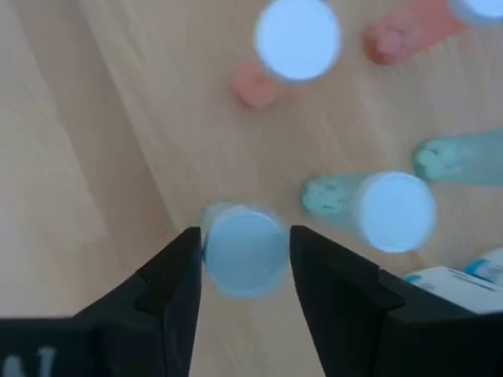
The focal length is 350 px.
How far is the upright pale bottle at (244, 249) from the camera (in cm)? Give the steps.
Real size ≈ 2.8 cm
Endpoints: (244, 205), (244, 298)
Apparent size = 298 − 205 = 93 px
Distance = focal length × real size / apparent size = 350 × 2.8 / 93 = 10.5 cm
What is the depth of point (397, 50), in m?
0.157
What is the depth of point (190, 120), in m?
0.168
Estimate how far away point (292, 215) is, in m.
0.173
